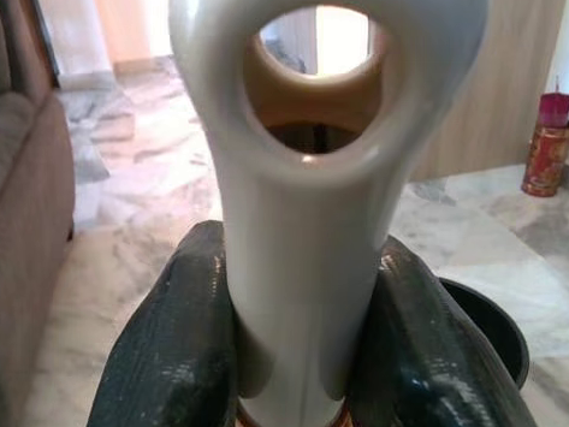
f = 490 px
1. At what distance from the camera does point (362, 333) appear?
0.074m
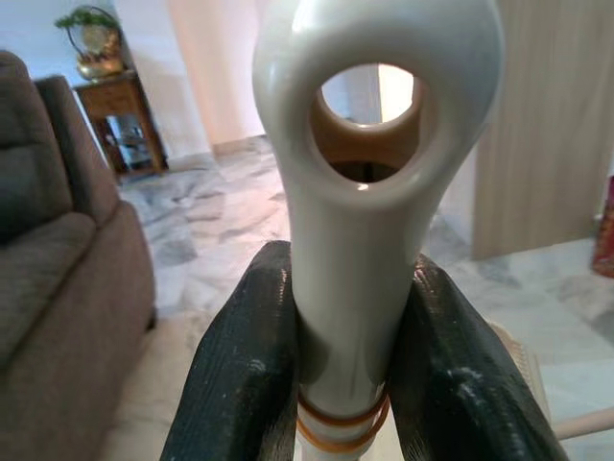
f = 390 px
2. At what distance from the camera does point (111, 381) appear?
0.896m
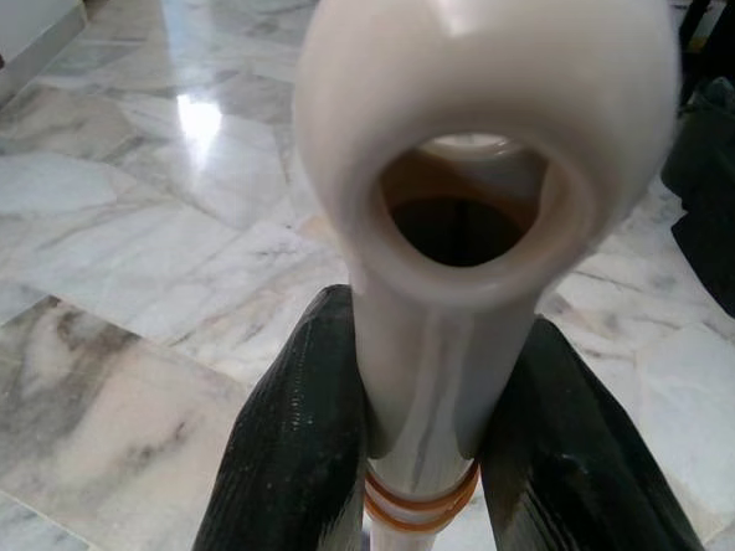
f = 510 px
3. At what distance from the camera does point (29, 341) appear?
0.908m
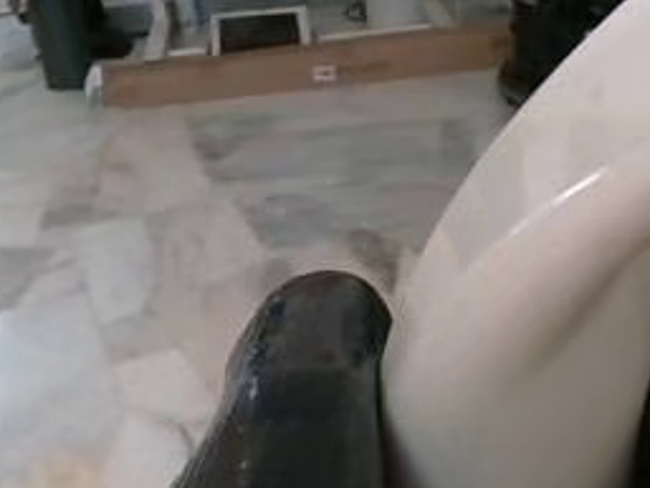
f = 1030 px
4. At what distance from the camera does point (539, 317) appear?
0.062m
